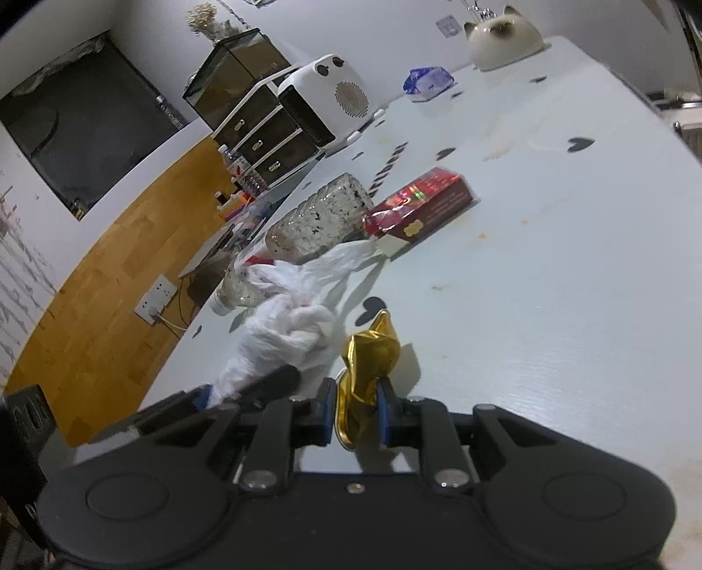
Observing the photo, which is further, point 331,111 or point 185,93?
point 185,93

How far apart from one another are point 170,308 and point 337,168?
0.806 metres

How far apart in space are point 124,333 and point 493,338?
1147 millimetres

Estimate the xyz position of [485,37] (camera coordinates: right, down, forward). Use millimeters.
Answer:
(259, -545, 463)

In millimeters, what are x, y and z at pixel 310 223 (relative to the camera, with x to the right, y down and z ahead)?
(-46, -77, 304)

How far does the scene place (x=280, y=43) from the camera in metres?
0.794

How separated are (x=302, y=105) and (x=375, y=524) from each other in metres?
0.804

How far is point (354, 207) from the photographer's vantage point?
0.960ft

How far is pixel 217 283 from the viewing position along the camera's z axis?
100.2 centimetres

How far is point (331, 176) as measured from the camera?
60.7cm

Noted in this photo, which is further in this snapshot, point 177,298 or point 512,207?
point 177,298

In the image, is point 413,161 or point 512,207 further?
point 413,161

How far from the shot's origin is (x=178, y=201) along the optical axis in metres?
1.076

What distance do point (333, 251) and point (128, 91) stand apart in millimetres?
1515

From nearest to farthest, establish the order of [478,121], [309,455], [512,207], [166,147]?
[309,455] < [512,207] < [478,121] < [166,147]

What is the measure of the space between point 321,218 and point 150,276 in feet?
3.232

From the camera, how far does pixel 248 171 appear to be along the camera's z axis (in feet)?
3.203

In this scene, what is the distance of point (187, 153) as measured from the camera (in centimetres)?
110.2

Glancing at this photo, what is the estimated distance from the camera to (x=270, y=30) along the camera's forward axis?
2.477 ft

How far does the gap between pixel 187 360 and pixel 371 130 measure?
2.068 feet

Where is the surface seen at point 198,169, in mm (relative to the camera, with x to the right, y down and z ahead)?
(-652, -552, 1137)

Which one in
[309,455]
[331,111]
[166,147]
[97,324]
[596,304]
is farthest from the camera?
[166,147]

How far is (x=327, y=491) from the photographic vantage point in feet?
0.175
